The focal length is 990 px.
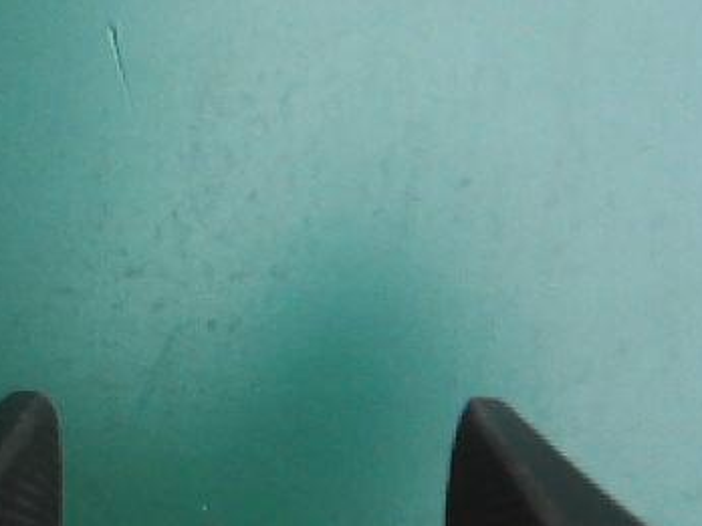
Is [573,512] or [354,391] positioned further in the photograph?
[354,391]

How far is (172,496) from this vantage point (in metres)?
0.271

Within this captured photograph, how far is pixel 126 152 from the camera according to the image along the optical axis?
0.895 feet

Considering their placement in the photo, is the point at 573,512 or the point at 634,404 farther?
the point at 634,404

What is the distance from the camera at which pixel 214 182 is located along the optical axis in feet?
0.894

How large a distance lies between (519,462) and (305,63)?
18.7 centimetres

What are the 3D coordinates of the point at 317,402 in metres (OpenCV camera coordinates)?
(-0.009, 0.037, 0.271)

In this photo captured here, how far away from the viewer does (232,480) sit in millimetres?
271

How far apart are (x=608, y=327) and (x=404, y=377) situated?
54mm

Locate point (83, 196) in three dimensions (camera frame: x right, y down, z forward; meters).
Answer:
(-0.075, -0.019, 0.273)

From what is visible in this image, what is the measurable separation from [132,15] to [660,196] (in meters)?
0.151

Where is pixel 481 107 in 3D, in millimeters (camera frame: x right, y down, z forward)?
(35, -42, 273)

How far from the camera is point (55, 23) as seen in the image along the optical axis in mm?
273

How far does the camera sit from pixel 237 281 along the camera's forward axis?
27.2cm

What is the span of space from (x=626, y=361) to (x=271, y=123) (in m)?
0.112

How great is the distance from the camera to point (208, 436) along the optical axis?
0.271 m

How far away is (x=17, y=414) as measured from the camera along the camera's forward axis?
108 mm

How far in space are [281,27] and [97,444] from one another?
0.126 metres

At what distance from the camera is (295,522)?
0.889 feet

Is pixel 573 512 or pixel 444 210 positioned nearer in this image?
pixel 573 512

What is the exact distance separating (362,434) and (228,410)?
0.036m
